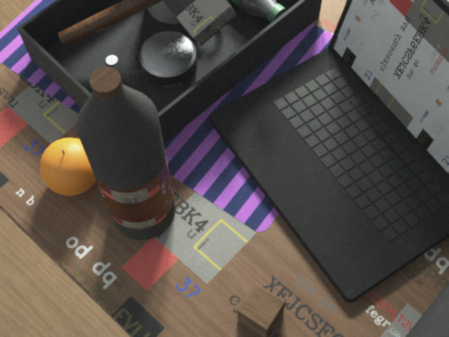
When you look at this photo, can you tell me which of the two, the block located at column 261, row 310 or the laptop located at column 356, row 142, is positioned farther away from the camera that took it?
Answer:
laptop
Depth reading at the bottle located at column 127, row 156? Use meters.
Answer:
0.700
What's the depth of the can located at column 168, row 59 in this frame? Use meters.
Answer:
0.996
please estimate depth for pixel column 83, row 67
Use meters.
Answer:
1.035
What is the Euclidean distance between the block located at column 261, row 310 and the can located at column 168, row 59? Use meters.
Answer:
0.401
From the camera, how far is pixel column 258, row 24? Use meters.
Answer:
1.069
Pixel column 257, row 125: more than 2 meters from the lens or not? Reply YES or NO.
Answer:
NO.
